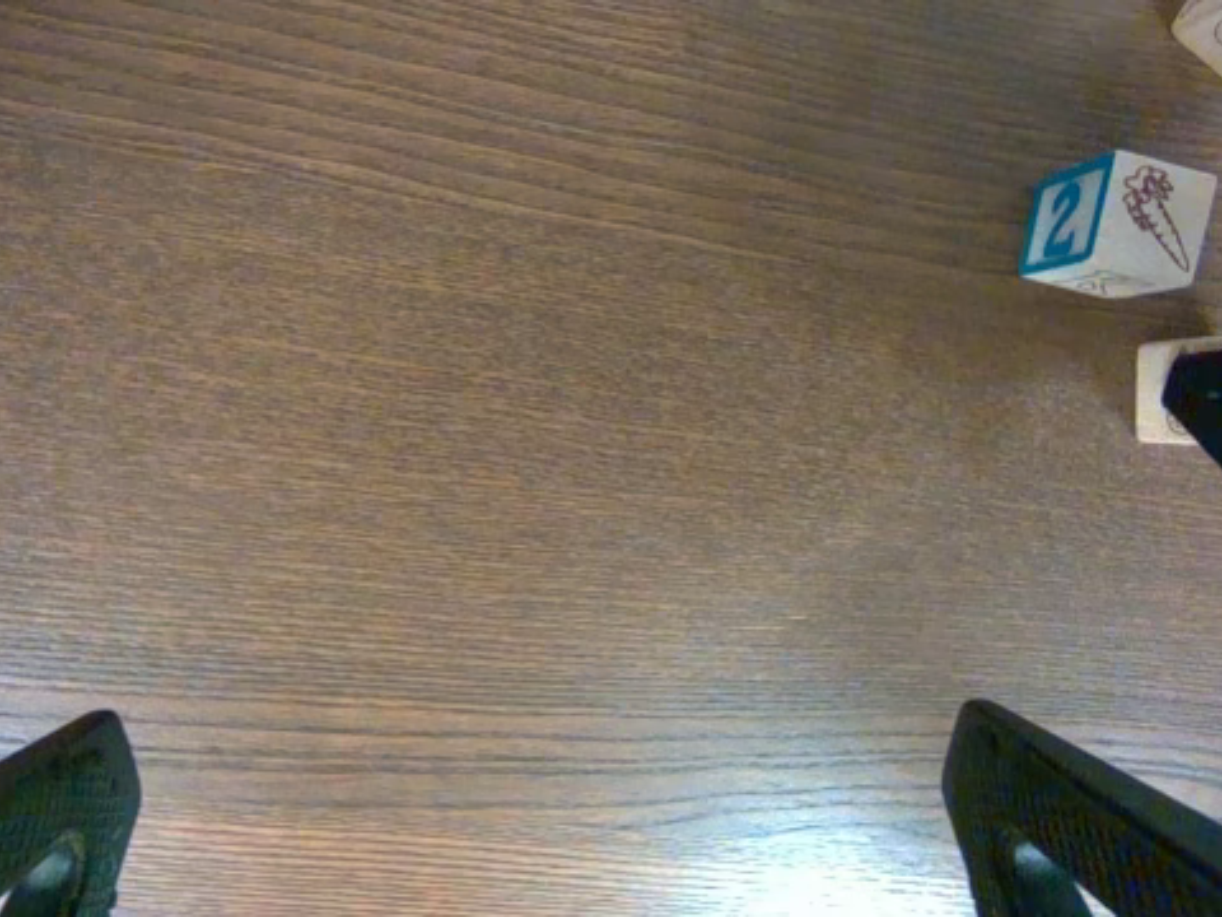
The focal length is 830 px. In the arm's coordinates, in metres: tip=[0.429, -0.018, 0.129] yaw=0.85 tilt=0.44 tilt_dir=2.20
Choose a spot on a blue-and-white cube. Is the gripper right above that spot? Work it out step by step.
Blue-and-white cube: at (1118, 207)
Spot straight below the gripper: (492, 565)
Offset right in the image: about 0.162 m
Offset up in the image: about 0.099 m
Image right, in the arm's axes = (cos(yaw), sin(yaw)) = (cos(0.85), sin(0.85)) = (0.660, 0.751)
Image up, in the arm's axes = (-sin(yaw), cos(yaw)) = (-0.751, 0.660)
Move = offset right * image right + offset up * image up = 0.162 * (0.660, 0.751) + 0.099 * (-0.751, 0.660) = (0.033, 0.187) m
Target = tip + move = (0.429, -0.018) + (0.033, 0.187) = (0.462, 0.169) m
Length of the move = sqrt(0.033^2 + 0.187^2) = 0.190 m
Lined up (within 0.02 m)? 0.190 >= 0.02, so no
